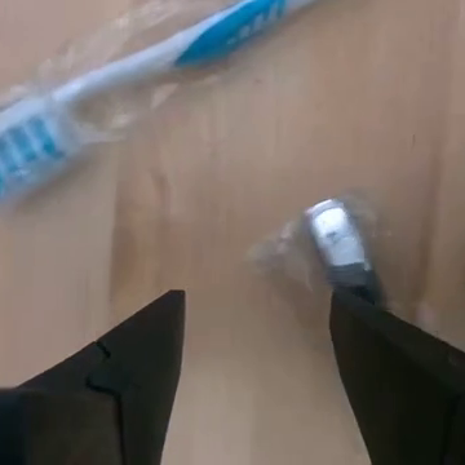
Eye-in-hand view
After a pan to centre the wrapped razor seen at (340, 246) that goes twice as far as needed, on which side of centre does the wrapped razor seen at (340, 246) end up, right or left?
Answer: left
Packing a shelf left to right in the order shown in the photo, does the wrapped razor seen at (340, 246) go in before or after the blue toothbrush seen at (22, 151)?
Answer: after
Suppose the wrist-camera picture is spun 180 degrees. Of the blue toothbrush seen at (22, 151) or the wrapped razor seen at (340, 246), which ends up closer to the image's bottom?
Answer: the blue toothbrush
Once the picture is rotated 180 degrees, which would have the smaller top-origin y pixel value, the wrapped razor seen at (340, 246) or the blue toothbrush seen at (22, 151)?
Answer: the wrapped razor
